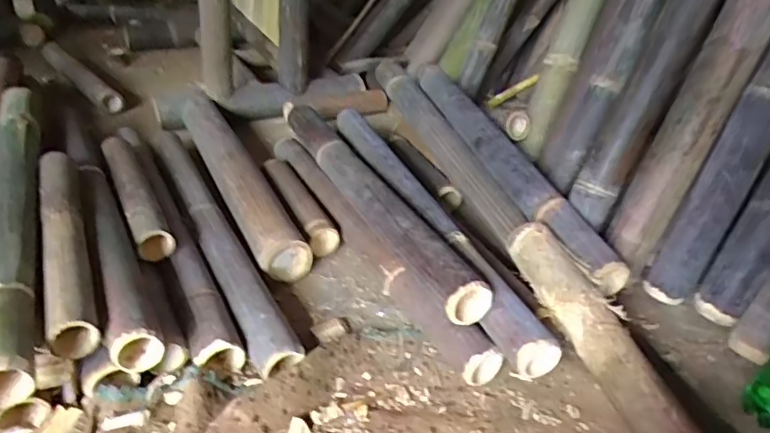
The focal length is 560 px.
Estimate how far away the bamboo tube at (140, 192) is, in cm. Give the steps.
Edges: (115, 136), (162, 260)
Physical span ≈ 21.0 cm
Span in pixels = √((162 - 115)² + (260 - 136)²) = 133 px
Depth = focal length · physical span / span in pixels = 560 · 21.0 / 133 = 88.4 cm
